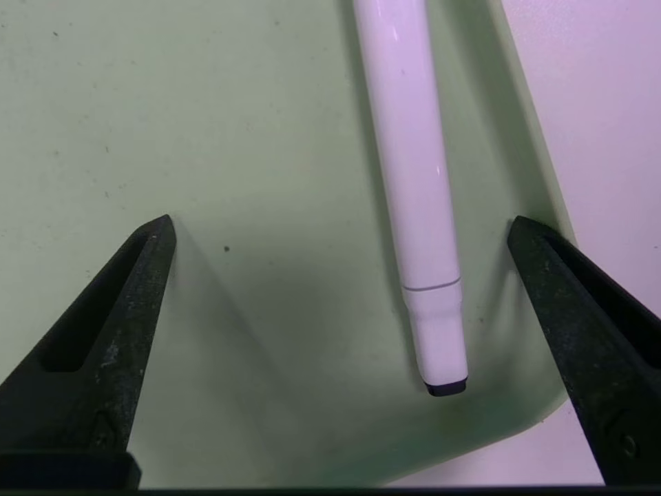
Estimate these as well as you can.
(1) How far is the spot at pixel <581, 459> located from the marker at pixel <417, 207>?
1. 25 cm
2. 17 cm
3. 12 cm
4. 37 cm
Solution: 3
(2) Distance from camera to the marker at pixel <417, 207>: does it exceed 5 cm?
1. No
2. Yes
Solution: 2
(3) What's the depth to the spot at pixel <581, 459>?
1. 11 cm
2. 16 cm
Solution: 2
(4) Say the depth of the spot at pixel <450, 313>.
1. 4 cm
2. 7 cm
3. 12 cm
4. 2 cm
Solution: 3
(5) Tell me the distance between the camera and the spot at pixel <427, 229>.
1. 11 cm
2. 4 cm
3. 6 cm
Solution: 1
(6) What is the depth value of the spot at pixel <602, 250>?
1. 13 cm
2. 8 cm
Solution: 1
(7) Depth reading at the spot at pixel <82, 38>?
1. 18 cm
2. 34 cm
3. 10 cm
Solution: 3
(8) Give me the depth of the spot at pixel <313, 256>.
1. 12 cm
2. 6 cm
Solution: 1
